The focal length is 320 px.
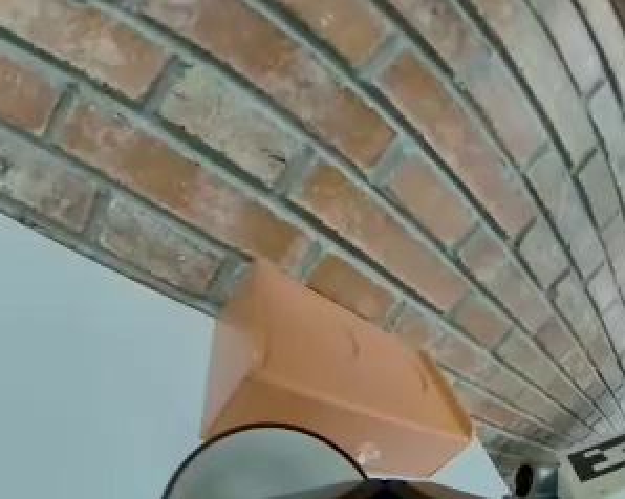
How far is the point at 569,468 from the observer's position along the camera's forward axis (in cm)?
8.9

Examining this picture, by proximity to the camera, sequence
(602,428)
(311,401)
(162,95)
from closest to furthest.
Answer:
(311,401)
(162,95)
(602,428)

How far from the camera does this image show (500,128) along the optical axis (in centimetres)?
27.3

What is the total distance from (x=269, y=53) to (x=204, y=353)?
23.8 cm

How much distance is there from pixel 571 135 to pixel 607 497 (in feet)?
1.194

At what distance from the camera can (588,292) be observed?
37.9 centimetres

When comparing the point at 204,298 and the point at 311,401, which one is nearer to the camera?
the point at 311,401

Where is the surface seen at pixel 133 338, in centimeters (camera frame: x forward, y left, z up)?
(22.4, 13.7, -6.1)

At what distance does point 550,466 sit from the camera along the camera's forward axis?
0.101 m

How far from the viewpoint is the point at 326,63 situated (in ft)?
0.788

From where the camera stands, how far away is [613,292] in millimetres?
391

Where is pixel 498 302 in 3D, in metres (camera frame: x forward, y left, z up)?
(0.356, -0.236, -0.061)

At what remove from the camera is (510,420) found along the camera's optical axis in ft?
1.596

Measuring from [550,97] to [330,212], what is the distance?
25.4 cm

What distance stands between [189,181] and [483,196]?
0.887ft

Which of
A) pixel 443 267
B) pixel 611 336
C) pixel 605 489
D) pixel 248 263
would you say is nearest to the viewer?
pixel 605 489

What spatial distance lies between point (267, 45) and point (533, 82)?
0.242 metres

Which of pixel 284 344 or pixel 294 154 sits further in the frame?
pixel 294 154

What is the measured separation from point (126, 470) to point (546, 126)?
44.4 centimetres

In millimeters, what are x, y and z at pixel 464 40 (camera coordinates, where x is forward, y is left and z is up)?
(241, -119, 186)

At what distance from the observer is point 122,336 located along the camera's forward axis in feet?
0.720

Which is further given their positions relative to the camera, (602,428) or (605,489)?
(602,428)

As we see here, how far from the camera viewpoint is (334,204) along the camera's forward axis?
28.3 centimetres
